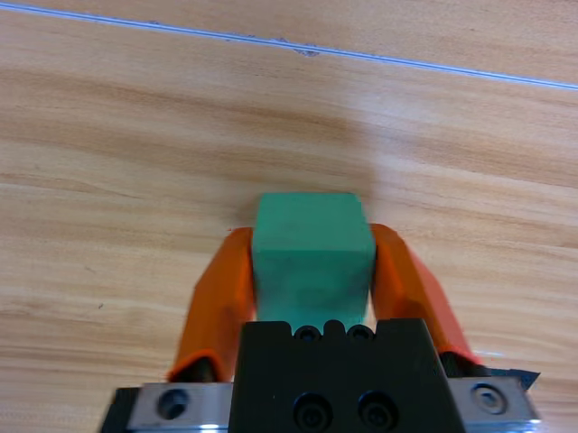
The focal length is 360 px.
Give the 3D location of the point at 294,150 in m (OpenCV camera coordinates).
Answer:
(0.003, -0.027, 0.138)

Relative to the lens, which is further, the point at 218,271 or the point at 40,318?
the point at 40,318

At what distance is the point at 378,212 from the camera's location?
0.153m

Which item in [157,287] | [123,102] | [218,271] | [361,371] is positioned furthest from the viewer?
[157,287]

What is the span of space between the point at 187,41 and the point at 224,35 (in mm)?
13

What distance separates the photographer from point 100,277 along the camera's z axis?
171 millimetres

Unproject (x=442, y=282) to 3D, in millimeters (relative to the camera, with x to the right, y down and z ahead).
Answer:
(75, 31, 173)

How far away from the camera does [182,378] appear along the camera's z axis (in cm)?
8.0

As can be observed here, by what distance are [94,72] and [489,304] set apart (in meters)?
0.204

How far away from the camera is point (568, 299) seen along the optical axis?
0.585ft

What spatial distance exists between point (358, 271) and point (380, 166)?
0.158 ft

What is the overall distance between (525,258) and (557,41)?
0.093 metres

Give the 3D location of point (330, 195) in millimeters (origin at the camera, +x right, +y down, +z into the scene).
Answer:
(17, -10, 143)

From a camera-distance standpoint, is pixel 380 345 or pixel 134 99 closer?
pixel 380 345

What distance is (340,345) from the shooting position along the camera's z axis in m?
0.073

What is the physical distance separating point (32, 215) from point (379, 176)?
15.0cm

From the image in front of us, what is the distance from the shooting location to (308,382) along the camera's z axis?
6.6 centimetres

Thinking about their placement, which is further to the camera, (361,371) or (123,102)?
(123,102)

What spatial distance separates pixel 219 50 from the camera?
12.0 centimetres

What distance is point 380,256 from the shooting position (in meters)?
0.115

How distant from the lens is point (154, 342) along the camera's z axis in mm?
195

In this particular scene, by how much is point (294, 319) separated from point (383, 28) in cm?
10.4

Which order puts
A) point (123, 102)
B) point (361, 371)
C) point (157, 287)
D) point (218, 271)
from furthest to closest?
point (157, 287), point (123, 102), point (218, 271), point (361, 371)
